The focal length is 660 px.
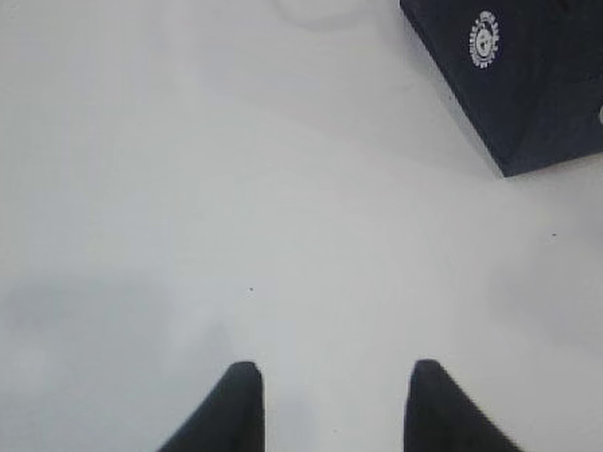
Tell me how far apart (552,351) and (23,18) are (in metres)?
0.563

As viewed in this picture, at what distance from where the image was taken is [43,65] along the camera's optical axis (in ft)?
1.969

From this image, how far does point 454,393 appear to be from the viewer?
105mm

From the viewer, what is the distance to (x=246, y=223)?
0.457 meters

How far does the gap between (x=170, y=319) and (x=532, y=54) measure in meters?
0.271

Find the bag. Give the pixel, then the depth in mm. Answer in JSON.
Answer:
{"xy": [548, 54], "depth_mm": 373}

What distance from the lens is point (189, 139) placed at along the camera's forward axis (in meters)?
0.516

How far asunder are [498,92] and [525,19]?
0.057 m

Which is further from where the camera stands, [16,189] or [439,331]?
[16,189]

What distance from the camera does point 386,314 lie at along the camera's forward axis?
39.9 centimetres

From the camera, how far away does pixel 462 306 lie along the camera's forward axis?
1.292 ft

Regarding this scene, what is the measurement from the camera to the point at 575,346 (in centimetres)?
36.8

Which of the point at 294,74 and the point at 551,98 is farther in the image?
the point at 294,74

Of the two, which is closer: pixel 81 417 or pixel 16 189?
pixel 81 417

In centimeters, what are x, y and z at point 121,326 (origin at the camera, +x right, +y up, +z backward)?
(-11.3, -6.3, -42.3)

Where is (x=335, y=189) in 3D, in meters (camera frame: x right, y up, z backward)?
(0.024, 0.026, -0.464)

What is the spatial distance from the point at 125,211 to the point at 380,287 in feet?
0.639

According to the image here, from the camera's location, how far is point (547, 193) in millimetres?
434
